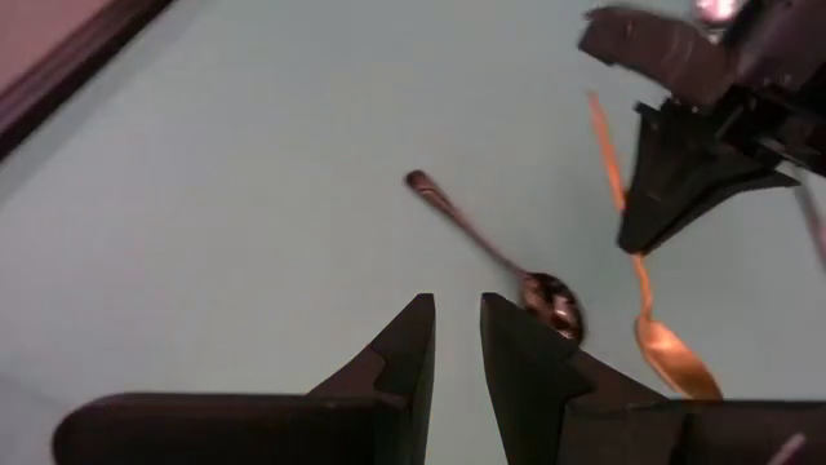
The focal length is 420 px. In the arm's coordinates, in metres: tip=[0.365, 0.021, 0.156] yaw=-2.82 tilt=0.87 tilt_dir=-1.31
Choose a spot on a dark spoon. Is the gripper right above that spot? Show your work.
Dark spoon: pixel (489, 246)
Spot straight below the gripper: (414, 401)
Error right in the image ≈ 0.052 m
Error up in the image ≈ 0.104 m
Image right, in the arm's axes = (cos(yaw), sin(yaw)) = (cos(-2.82), sin(-2.82)) = (-0.949, -0.316)
Image up, in the arm's axes = (-sin(yaw), cos(yaw)) = (0.316, -0.949)
Move = error right · image right + error up · image up = 0.052 · (-0.949, -0.316) + 0.104 · (0.316, -0.949) = (-0.016, -0.115) m
Goal = tip + move = (0.365, 0.021) + (-0.016, -0.115) = (0.349, -0.094) m
Distance to move = √((-0.016)² + (-0.115)²) = 0.116 m
Lined up (within 0.02 m)? 0.116 ≥ 0.02, so no
